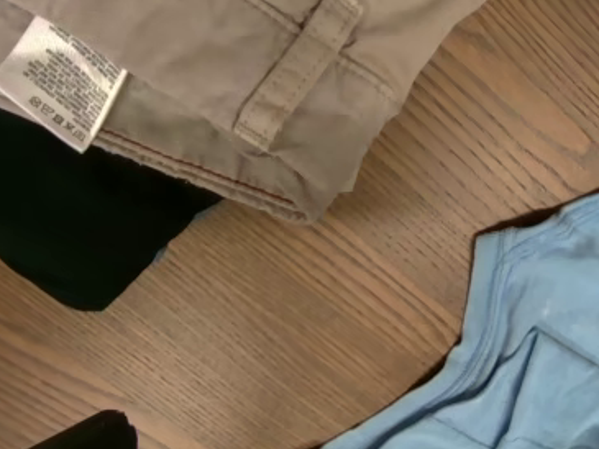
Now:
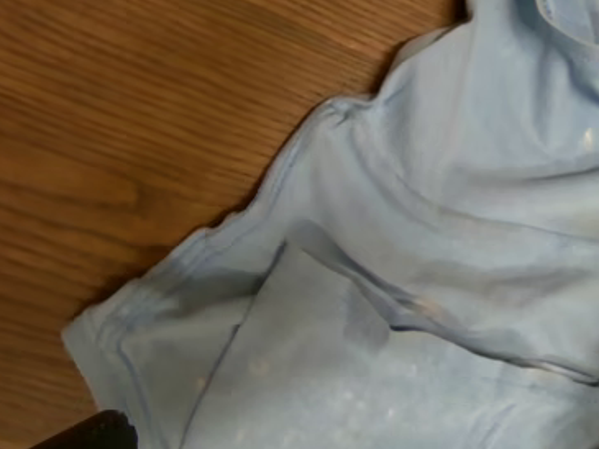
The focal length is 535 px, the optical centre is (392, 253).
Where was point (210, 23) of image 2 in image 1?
out of view
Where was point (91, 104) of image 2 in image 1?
[591, 71]
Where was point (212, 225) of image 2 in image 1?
out of view
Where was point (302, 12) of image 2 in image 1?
out of view
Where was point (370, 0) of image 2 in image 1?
out of view
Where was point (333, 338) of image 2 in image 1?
out of view
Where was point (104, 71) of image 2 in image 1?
out of view
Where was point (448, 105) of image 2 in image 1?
out of view
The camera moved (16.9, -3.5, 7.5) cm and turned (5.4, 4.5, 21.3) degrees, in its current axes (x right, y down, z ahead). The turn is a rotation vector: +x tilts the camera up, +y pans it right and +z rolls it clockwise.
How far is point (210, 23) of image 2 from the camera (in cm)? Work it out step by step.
Match in image 1: out of view, so can't triangulate
Depth ≈ 22.3 cm
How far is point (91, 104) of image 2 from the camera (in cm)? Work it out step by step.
Match in image 1: (591, 71)
Lens distortion: small
Corrected for the turn = (591, 71) rotated by (-5.4, -4.5, -21.3) degrees = (474, 79)
Parallax in x = 474 - 91 = 383 px
Pixels from centre = 474 - 392 = 82 px
Depth = (focal length × move right - pixels from centre × move ahead) / parallax = (535 × 16.9 - 82 × 7.5) / 383 = (9041.5 - 615) / 383 = 8426.5 / 383 = 22.0 cm
